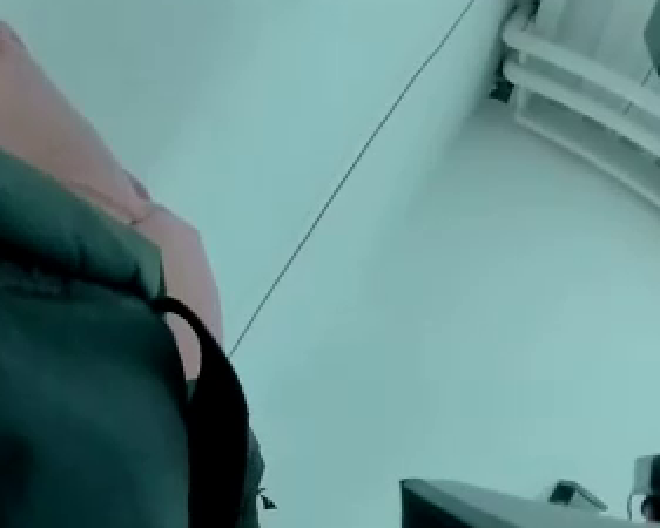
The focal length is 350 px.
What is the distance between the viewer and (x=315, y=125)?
1.835 ft

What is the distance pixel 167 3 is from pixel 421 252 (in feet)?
4.12

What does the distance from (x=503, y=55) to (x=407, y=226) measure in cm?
119.3

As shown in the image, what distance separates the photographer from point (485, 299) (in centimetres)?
131.6

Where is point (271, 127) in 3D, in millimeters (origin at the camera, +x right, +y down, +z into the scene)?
(-76, -186, 468)

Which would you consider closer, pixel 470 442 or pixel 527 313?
pixel 470 442

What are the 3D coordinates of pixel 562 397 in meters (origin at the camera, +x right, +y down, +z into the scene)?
(0.861, 0.460, 1.154)

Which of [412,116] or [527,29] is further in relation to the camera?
[527,29]

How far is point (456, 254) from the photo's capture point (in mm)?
1396

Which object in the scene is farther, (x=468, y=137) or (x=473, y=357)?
(x=468, y=137)

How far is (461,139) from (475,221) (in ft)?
1.52

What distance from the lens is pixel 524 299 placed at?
51.90 inches

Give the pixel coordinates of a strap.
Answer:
(210, 407)

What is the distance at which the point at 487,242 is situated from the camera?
1423mm

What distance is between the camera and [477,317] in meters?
1.28

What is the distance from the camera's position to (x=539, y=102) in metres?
1.74

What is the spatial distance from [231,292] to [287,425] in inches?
28.61

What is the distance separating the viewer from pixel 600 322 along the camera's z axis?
4.191 ft
